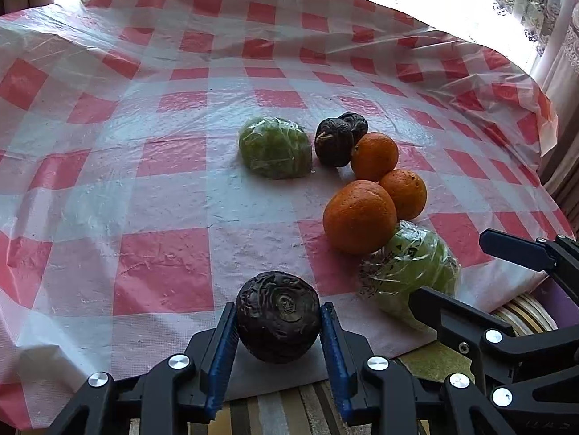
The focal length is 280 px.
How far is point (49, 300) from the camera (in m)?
0.12
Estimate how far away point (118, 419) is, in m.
0.06
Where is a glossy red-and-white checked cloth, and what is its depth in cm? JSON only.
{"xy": [100, 218], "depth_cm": 15.8}
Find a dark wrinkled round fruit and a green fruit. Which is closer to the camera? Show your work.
Dark wrinkled round fruit: pixel (275, 304), depth: about 10.8 cm
Green fruit: pixel (275, 149), depth: about 18.8 cm
Compare the depths: 10.8 < 18.8
Closer: dark wrinkled round fruit
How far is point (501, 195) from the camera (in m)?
0.26
